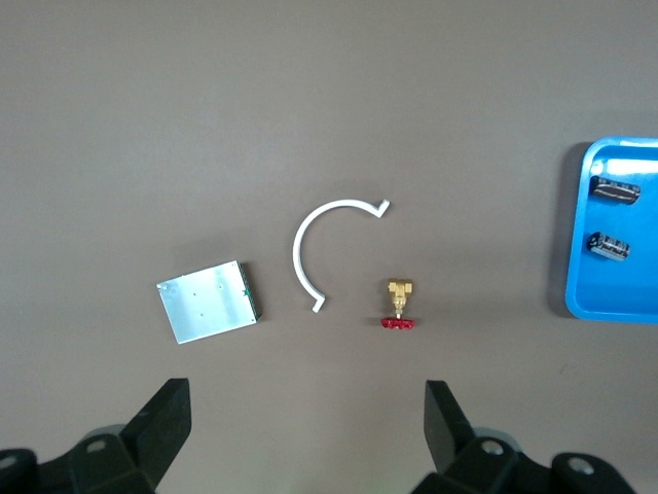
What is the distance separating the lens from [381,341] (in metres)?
0.633

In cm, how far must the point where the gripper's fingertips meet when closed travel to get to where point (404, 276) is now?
47.0

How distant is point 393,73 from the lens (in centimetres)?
57.9

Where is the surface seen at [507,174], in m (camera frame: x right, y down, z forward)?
(0.261, -0.115, 0.591)

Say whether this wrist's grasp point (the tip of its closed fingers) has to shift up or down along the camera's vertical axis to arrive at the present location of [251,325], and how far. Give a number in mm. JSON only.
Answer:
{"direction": "down", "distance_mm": 57}

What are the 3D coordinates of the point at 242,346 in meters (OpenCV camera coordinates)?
(-0.146, 0.153, 0.643)

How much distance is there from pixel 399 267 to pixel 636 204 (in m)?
0.363

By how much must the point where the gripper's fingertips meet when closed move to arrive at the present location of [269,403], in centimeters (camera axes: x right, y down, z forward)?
(-9.2, 18.8, 48.9)

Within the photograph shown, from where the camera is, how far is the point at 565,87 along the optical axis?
572 millimetres

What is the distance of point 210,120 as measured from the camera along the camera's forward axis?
1.962ft

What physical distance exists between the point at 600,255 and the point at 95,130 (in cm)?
79.5

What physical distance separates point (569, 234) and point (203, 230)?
22.06 inches

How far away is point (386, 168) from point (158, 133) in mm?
349

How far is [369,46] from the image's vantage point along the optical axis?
57.5 cm

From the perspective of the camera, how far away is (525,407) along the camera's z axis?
0.637m

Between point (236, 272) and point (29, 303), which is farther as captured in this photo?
point (29, 303)

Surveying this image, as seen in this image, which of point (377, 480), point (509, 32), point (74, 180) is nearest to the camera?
point (509, 32)

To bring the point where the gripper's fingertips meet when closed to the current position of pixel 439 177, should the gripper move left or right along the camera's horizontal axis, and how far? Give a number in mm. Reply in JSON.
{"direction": "right", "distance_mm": 171}

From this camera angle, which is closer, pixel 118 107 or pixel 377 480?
pixel 118 107

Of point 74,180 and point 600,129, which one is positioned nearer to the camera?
point 600,129

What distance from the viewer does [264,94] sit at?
0.590 m

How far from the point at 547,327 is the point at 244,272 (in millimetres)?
483

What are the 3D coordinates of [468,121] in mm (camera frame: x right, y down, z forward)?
(200, -190, 584)

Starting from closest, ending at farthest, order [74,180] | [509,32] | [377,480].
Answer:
[509,32] < [74,180] < [377,480]

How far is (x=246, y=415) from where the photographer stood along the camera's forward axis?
0.658 m

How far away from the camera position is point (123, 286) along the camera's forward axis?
637mm

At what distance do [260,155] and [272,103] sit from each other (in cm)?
7.9
